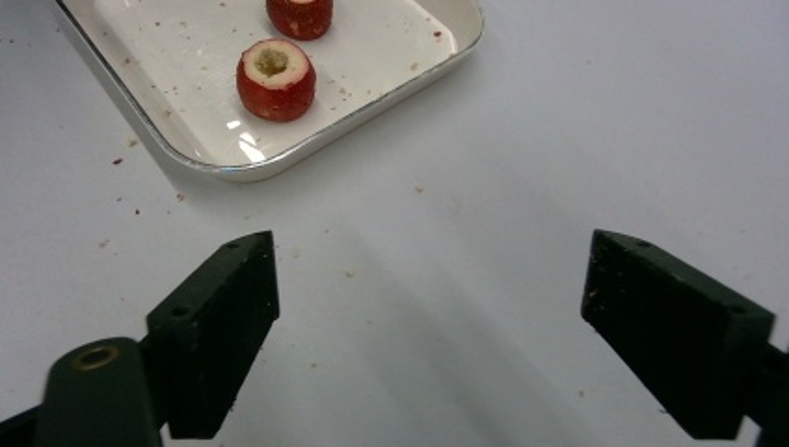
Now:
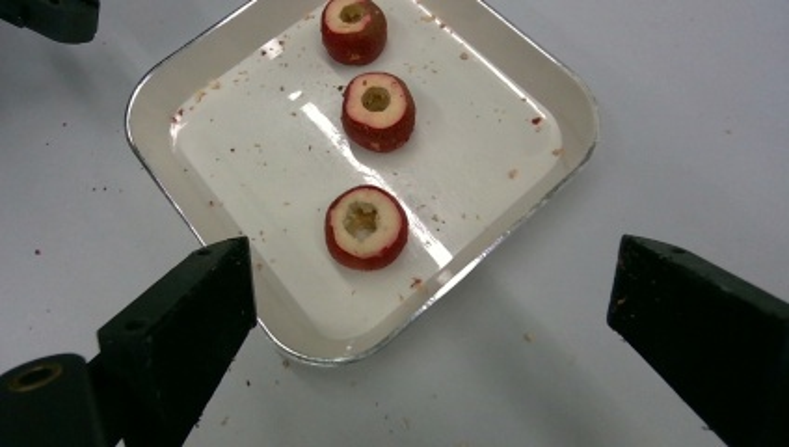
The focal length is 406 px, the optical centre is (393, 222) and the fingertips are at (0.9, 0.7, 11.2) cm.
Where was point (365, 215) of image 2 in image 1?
[276, 66]
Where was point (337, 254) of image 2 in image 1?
[245, 87]
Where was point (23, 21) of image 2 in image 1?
out of view
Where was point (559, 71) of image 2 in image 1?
out of view
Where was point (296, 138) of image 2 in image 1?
[222, 22]
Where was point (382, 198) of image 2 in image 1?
[293, 49]
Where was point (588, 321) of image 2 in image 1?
[471, 181]
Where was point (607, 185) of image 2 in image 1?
[493, 86]
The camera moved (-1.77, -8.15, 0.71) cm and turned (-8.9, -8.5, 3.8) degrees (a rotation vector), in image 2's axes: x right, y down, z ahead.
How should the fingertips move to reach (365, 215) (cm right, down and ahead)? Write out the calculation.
Same point in image 1: (276, 66)
Lens distortion: small
Without the rotation = (276, 66) rotated by (8.9, 8.5, -3.8) degrees = (320, 2)
Disparity in y = 2 - 215 = -213 px
Pixels from centre = 2 - 222 = -220 px
Depth = (focal length · move down - pixels from centre · move ahead) / disparity = (406 · (-8.15) - (-220) · 0.71) / (-213) = (-3308.9 - (-156.2)) / (-213) = -3152.7 / (-213) = 14.8 cm
Right of the camera = (x - centre x) · depth / focal length = (365 - 393) · 14.8 / 406 = -1.0 cm
Down from the camera = (y - centre y) · depth / focal length = (215 - 222) · 14.8 / 406 = -0.3 cm
Offset = (right, down, depth) - fingertips = (-1.0, -0.3, 14.8) - (0.9, 0.7, 11.2) = (-1.9, -1.0, 3.6) cm
Between the fingers? no
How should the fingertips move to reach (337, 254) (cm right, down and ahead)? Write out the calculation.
Same point in image 1: (245, 87)
Lens distortion: small
Without the rotation = (245, 87) rotated by (8.9, 8.5, -3.8) degrees = (292, 29)
Disparity in y = 29 - 254 = -225 px
Pixels from centre = 29 - 222 = -193 px
Depth = (focal length · move down - pixels from centre · move ahead) / disparity = (406 · (-8.15) - (-193) · 0.71) / (-225) = (-3308.9 - (-137.03)) / (-225) = -3171.87 / (-225) = 14.1 cm
Right of the camera = (x - centre x) · depth / focal length = (337 - 393) · 14.1 / 406 = -1.9 cm
Down from the camera = (y - centre y) · depth / focal length = (254 - 222) · 14.1 / 406 = 1.1 cm
Offset = (right, down, depth) - fingertips = (-1.9, 1.1, 14.1) - (0.9, 0.7, 11.2) = (-2.8, 0.4, 2.9) cm
Between the fingers? no
